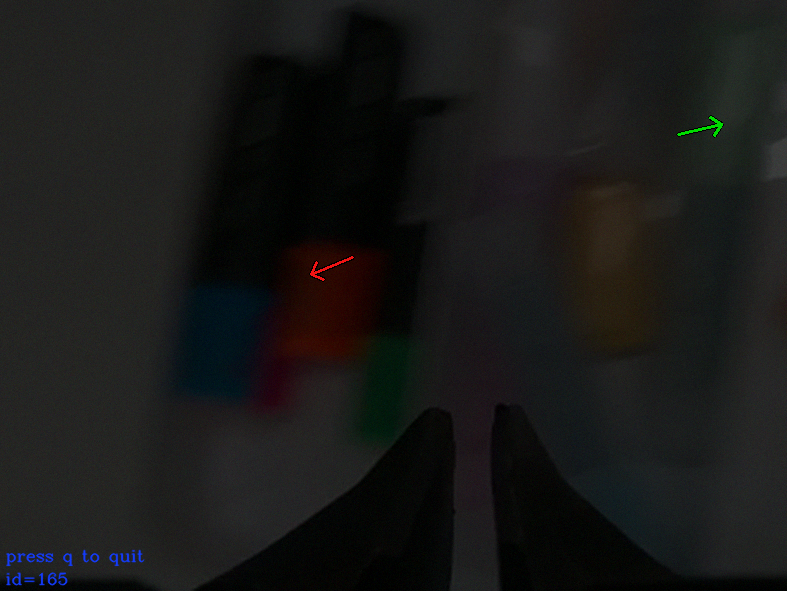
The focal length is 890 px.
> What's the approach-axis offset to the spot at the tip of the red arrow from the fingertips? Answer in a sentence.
In the pointing direction, the distance still to close between the jaws and the spot at the tip of the red arrow is 92 mm.
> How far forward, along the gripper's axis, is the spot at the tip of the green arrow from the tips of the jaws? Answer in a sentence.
In the pointing direction, the distance still to close between the jaws and the spot at the tip of the green arrow is 106 mm.
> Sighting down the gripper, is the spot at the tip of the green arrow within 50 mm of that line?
no
